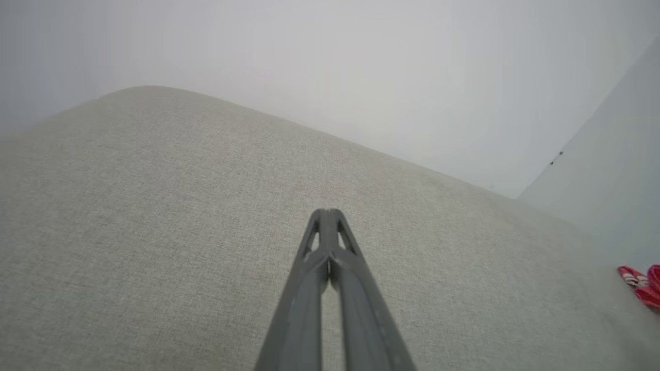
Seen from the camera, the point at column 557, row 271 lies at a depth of 344mm.
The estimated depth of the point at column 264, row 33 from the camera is 557mm.
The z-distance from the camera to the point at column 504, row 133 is 689mm.
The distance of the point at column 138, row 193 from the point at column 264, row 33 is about 465mm.
